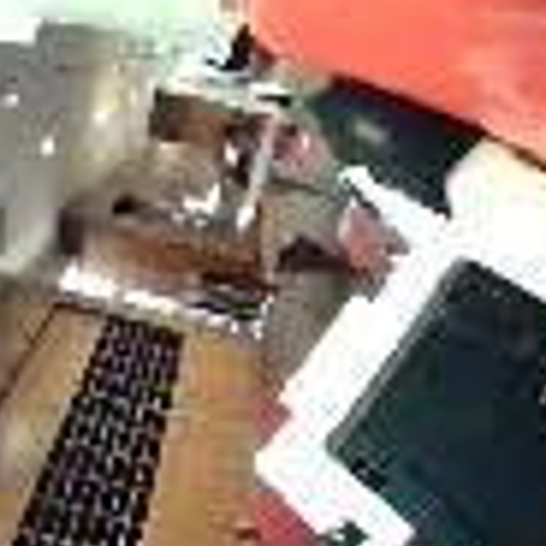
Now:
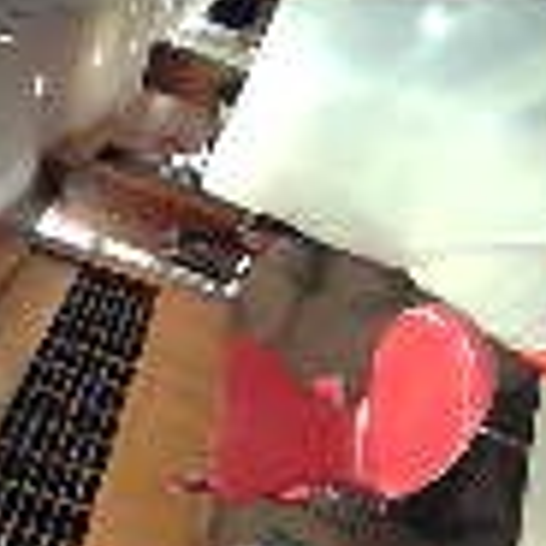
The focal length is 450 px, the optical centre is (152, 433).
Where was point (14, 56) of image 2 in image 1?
[21, 116]
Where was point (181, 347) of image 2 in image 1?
[211, 390]
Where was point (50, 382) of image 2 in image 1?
[85, 434]
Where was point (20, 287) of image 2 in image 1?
[48, 343]
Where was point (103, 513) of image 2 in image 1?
out of view
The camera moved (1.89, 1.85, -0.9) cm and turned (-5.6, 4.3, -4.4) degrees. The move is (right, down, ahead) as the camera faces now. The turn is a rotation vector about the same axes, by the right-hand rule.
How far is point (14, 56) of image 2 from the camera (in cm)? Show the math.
Same point in image 1: (21, 116)
Lens distortion: too large to triangulate
Depth ≈ 321.2 cm
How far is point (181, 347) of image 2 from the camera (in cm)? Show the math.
Same point in image 1: (211, 390)
Lens distortion: small
With the camera's turn undone = (211, 390) rotated by (5.6, -4.3, 4.4) degrees = (182, 349)
Disparity in y = 349 - 347 = 2 px, too small to triangulate
Depth ≈ 417.5 cm
